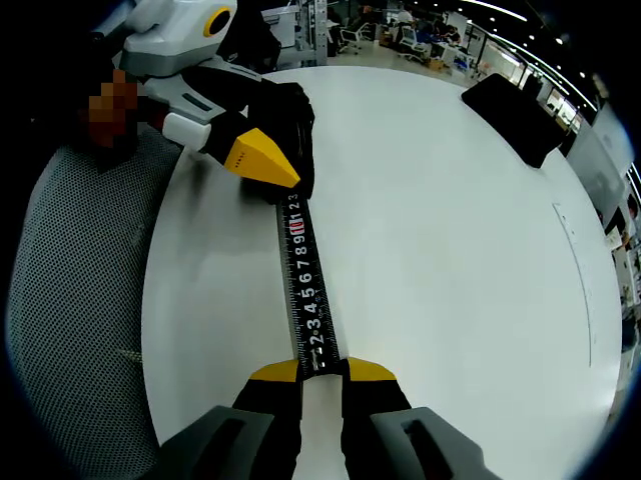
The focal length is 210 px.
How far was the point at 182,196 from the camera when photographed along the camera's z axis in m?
0.181

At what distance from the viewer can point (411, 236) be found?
158 millimetres

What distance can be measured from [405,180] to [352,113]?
124mm

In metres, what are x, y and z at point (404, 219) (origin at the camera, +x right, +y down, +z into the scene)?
(0.066, -0.028, 0.163)

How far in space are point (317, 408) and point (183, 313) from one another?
0.121m

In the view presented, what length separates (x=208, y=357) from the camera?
12.3 cm

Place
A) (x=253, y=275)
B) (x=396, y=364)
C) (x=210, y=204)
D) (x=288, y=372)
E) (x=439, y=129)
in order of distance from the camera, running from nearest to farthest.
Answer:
1. (x=288, y=372)
2. (x=396, y=364)
3. (x=253, y=275)
4. (x=210, y=204)
5. (x=439, y=129)

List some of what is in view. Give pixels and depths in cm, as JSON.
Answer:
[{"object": "blade", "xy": [305, 290], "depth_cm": 12.3}]

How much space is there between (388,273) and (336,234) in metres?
0.048

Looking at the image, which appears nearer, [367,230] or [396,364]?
[396,364]

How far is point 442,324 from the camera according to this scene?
0.430 feet

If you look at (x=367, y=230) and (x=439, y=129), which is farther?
(x=439, y=129)

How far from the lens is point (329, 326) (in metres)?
0.115

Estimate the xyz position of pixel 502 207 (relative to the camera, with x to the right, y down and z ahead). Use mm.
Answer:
(200, -51, 171)

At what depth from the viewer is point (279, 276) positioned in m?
0.147

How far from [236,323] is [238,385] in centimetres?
4.5

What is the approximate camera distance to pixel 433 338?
128 mm

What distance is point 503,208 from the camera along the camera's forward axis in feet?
0.560
